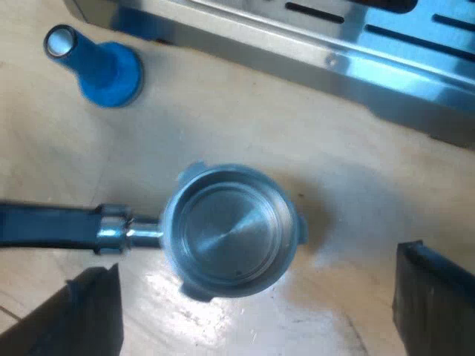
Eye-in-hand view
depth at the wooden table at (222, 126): 33.0 cm
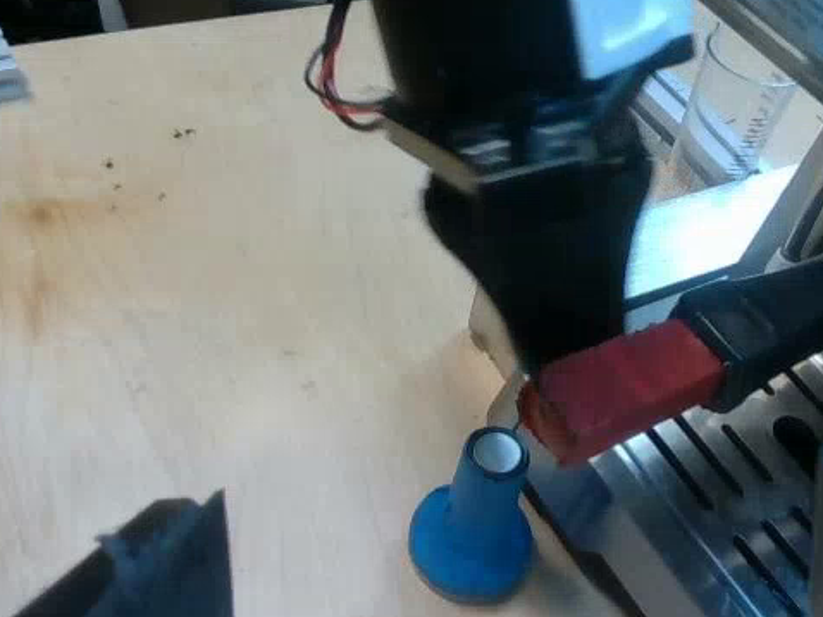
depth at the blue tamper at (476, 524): 40.0 cm
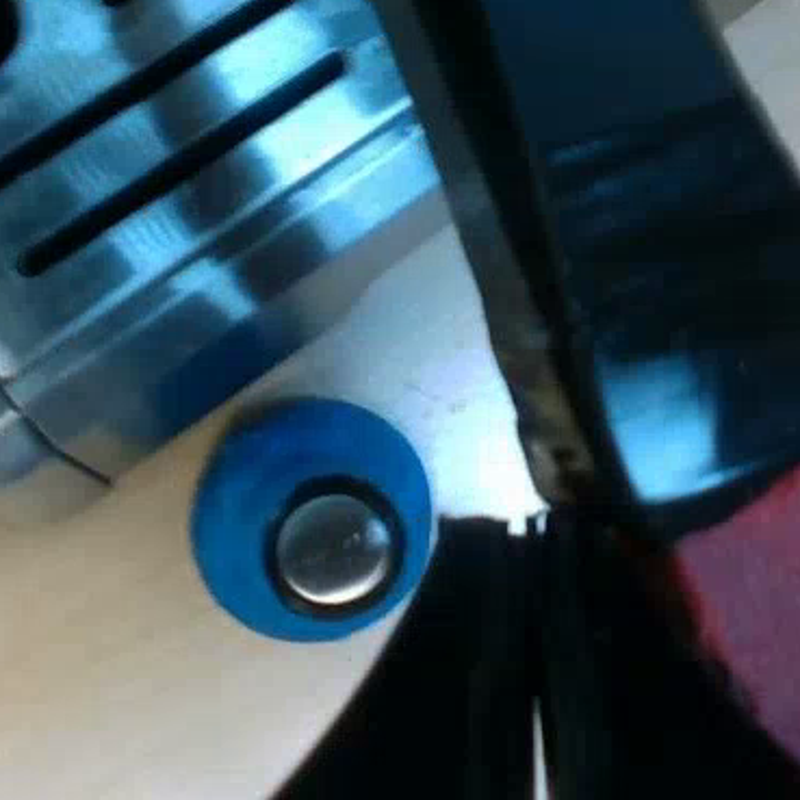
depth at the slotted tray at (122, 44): 22.7 cm
